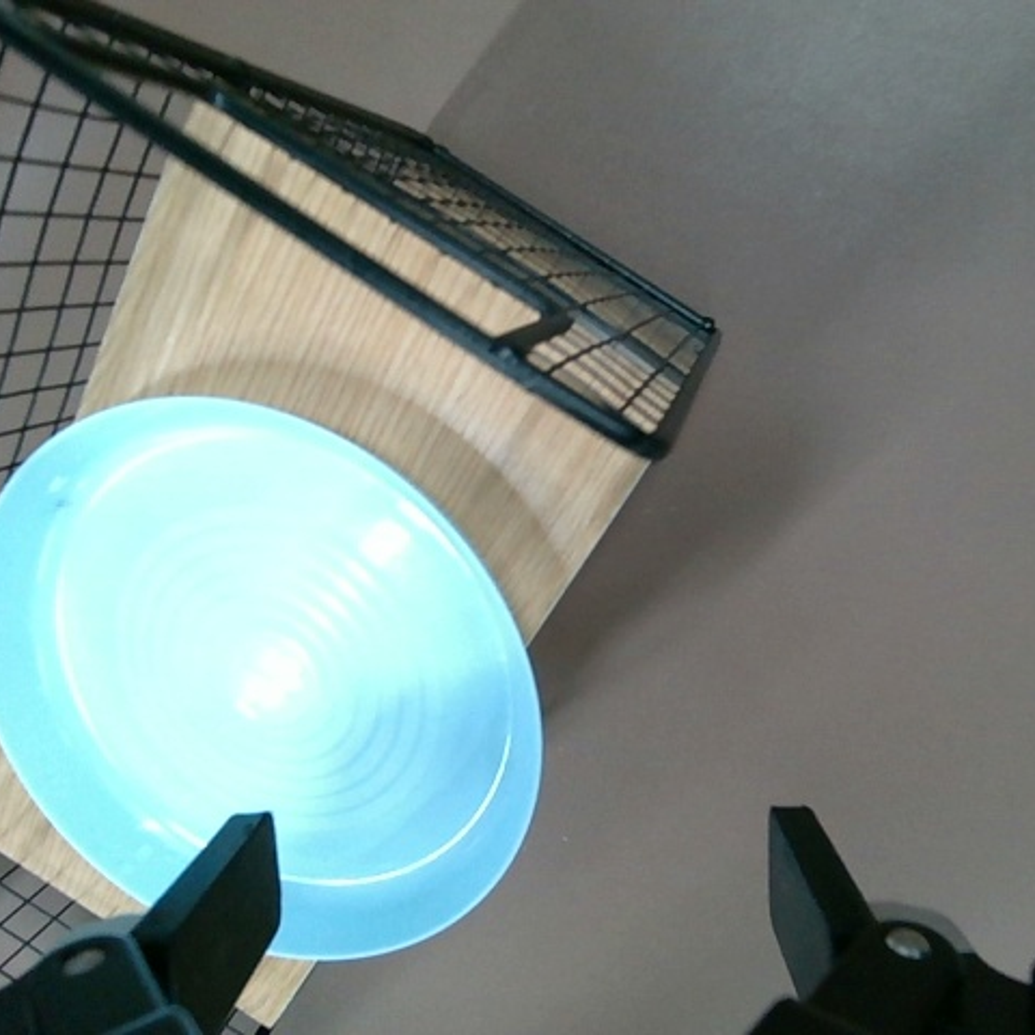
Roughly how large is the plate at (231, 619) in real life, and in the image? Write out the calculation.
Physical size ≈ 18.0 cm
Edges: (32, 454), (477, 900)
Size in pixels = √((477 − 32)² + (900 − 454)²) = 630 px
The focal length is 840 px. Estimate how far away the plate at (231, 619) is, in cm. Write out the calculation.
Distance from the camera = focal length × physical size / size in pixels = 840 × 18.0 / 630 = 24.0 cm
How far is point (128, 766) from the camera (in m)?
0.282
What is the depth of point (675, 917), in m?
0.458
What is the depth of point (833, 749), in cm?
40.8
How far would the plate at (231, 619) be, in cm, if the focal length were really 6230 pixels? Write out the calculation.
Distance from the camera = focal length × physical size / size in pixels = 6230 × 18.0 / 630 = 178.0 cm
